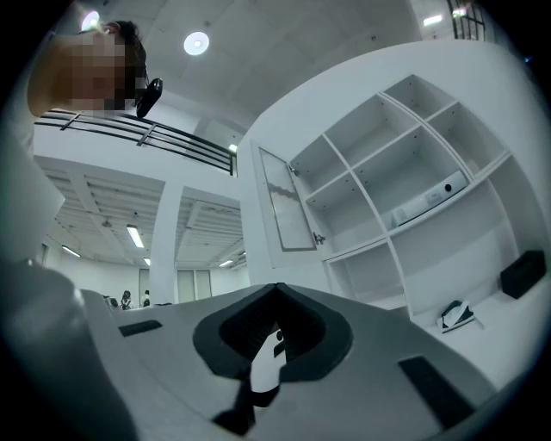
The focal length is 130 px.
Is the spot at pixel column 388, row 141 at a shallower depth than the spot at pixel column 188, row 137? (yes/no)

Yes

Can you tell if the spot at pixel column 184, row 120 is closer to the camera than the spot at pixel column 236, row 255? (yes/no)

Yes

Does the gap between the lens and the spot at pixel column 376, row 296 exceed 0.9m? (yes/no)

No

Who's farther from the camera here, the spot at pixel column 283, row 135 or the spot at pixel column 201, row 152?

spot at pixel column 201, row 152

What is the Euclidean distance between the spot at pixel column 236, row 255 and the spot at pixel column 188, row 137, in m? Leave out the unit.

4.22

The spot at pixel column 376, row 296 from the spot at pixel column 283, row 135, distance, in m? Leave out the unit.

1.63

